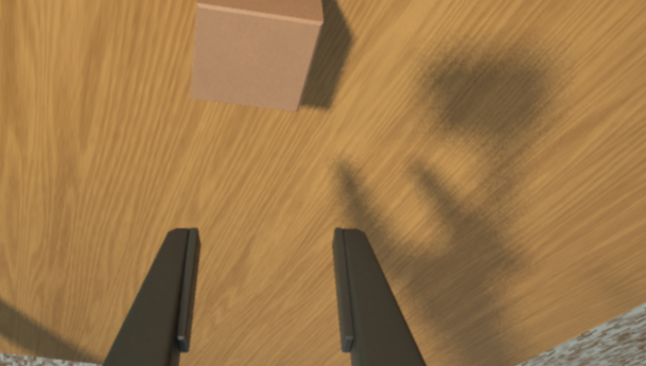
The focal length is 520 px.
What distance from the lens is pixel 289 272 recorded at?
443 mm

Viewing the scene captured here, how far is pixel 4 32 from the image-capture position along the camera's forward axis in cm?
24.1

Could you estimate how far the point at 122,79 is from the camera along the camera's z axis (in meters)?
0.27

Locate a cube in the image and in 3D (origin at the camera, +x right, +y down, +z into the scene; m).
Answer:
(255, 28), at (-0.026, -0.059, 0.194)

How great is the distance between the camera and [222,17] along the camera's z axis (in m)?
0.19

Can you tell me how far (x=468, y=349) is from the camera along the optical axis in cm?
59.9

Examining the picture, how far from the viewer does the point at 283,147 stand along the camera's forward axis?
1.050 ft

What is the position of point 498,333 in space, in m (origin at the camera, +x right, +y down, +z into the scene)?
(0.179, 0.155, 0.566)

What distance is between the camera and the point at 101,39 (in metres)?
0.25

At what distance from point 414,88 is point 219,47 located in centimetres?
12.6

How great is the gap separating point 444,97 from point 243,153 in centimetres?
12.3

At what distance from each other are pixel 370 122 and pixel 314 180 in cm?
6.2

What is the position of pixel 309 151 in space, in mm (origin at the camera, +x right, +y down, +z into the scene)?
(-9, -20, 324)

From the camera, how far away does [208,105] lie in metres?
0.29
